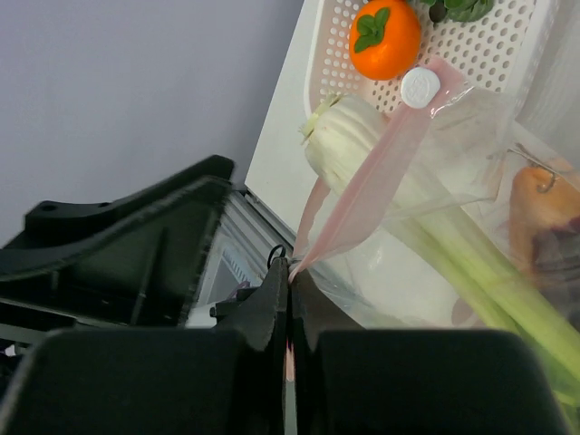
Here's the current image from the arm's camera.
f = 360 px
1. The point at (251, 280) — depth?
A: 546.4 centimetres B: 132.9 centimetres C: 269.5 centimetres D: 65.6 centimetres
D
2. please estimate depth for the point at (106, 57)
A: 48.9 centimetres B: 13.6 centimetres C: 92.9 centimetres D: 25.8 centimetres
A
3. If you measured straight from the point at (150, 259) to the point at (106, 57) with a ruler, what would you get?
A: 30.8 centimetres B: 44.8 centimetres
B
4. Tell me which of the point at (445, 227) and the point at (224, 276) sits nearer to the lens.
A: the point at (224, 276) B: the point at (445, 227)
B
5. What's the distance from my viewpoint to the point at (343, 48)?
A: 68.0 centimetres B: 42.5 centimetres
B
